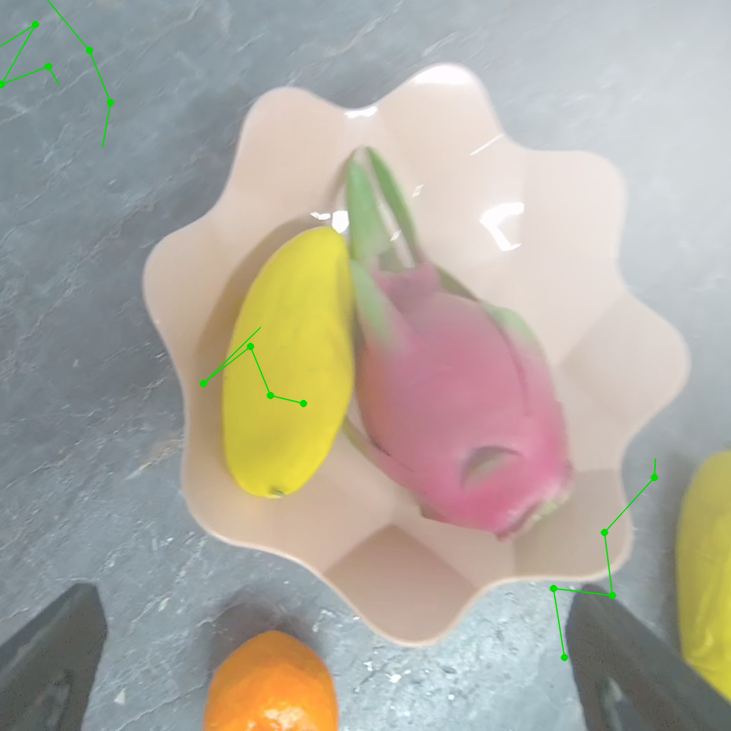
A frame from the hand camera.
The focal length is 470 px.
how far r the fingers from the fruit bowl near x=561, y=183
0.247m.
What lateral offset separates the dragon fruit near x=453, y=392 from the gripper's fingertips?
0.050m right.
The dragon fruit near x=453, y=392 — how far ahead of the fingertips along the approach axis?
0.095m.
